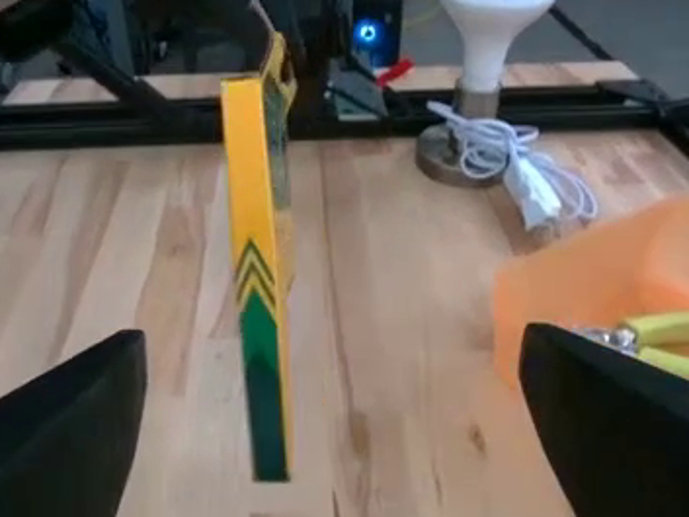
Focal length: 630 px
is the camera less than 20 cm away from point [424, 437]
no
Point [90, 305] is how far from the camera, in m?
0.447 m
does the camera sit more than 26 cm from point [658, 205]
yes
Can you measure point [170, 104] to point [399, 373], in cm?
38.7 cm
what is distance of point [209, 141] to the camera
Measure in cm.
64.2 cm
